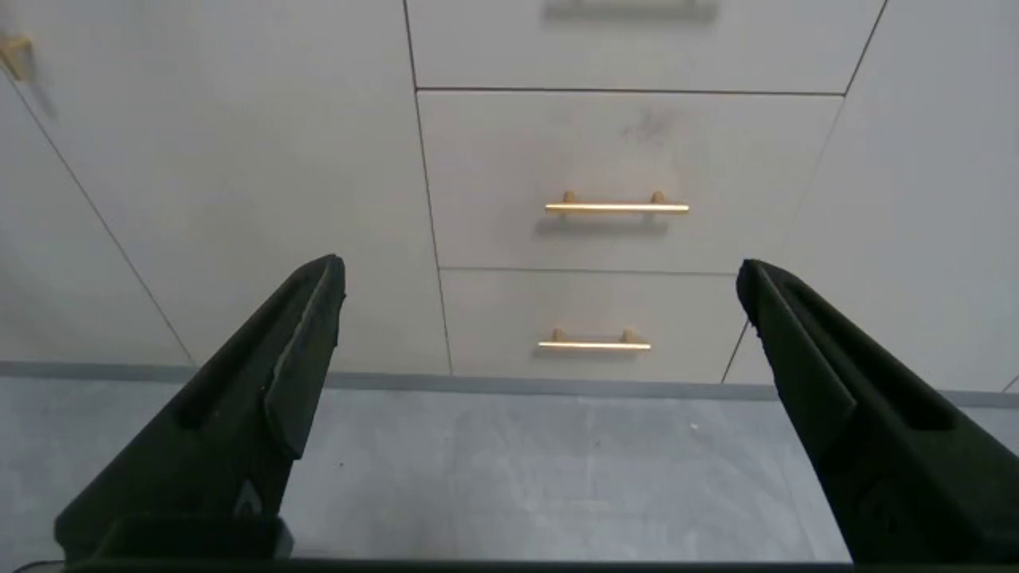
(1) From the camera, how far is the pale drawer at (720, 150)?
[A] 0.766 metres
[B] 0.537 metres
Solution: B
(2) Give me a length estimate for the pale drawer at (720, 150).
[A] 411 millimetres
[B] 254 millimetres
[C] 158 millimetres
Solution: A
